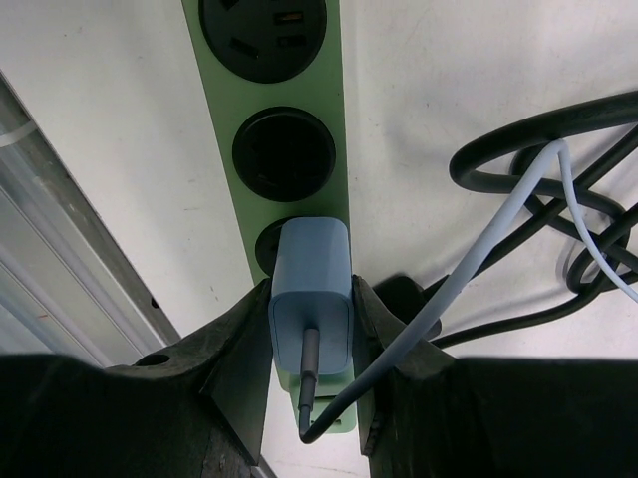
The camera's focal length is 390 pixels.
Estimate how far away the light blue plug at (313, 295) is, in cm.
11.8
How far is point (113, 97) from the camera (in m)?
0.152
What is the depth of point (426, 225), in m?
0.201
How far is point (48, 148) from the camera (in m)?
0.164
